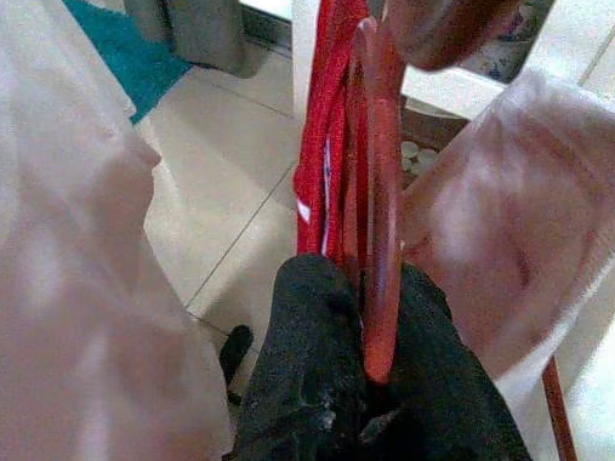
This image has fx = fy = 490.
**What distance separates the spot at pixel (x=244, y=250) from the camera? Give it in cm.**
101.9 cm

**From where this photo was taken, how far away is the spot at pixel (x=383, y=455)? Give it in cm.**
6.0 cm

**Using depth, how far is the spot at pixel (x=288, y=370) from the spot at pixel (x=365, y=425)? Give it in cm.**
1.2 cm

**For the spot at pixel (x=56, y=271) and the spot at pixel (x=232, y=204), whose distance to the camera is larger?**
The spot at pixel (x=232, y=204)

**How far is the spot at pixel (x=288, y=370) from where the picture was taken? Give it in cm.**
6.3 cm

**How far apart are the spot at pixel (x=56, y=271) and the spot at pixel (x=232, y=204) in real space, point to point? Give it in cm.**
78.0 cm

